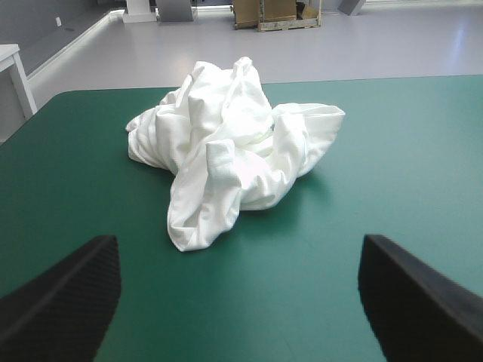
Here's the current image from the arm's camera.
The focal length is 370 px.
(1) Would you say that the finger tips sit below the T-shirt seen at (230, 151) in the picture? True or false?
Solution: true
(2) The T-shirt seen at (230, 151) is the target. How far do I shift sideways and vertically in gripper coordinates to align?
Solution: left 0.7 centimetres, then down 3.3 centimetres
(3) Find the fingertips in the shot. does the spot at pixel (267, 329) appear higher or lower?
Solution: lower
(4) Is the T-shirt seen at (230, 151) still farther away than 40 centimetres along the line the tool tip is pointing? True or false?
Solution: false
